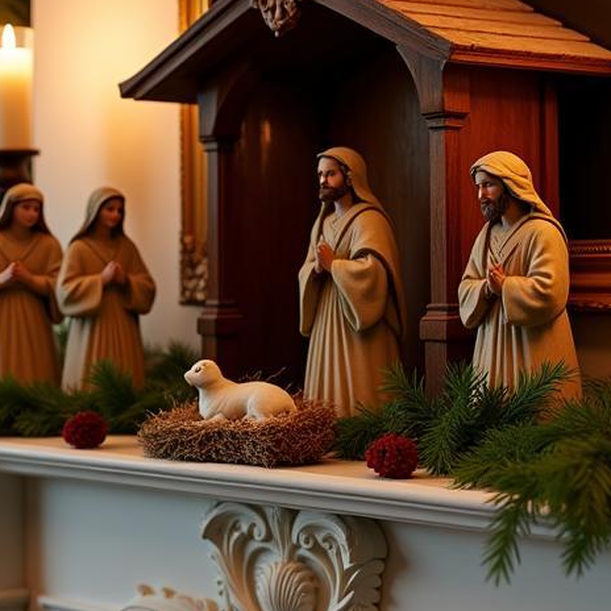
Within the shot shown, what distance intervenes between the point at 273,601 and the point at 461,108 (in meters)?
0.65

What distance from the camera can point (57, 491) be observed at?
2.53m

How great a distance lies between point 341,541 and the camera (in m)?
1.96

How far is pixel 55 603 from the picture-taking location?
2.54m

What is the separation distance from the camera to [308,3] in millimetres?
2108

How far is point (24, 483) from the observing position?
2.60 m

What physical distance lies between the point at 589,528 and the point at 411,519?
1.04ft

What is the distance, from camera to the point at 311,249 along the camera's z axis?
6.86 feet

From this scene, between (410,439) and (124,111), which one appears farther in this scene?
(124,111)

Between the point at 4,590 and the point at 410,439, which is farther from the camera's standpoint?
the point at 4,590

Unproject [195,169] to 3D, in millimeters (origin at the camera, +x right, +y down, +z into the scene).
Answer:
(-180, -224, 2692)

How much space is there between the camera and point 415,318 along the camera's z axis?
2282 mm

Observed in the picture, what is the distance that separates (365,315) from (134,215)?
0.92 m

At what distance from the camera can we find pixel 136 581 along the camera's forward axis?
238cm

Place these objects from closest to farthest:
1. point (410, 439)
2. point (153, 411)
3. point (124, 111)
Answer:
point (410, 439) → point (153, 411) → point (124, 111)

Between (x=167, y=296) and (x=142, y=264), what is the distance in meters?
0.29

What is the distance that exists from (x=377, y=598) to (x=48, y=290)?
0.81 metres

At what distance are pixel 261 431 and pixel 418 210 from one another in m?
0.46

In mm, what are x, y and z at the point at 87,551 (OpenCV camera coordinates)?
(-321, 362, 2478)

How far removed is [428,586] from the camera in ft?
6.30

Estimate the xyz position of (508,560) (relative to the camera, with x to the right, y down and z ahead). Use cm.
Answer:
(20, 25, 159)

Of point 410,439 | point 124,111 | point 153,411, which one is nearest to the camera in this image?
point 410,439
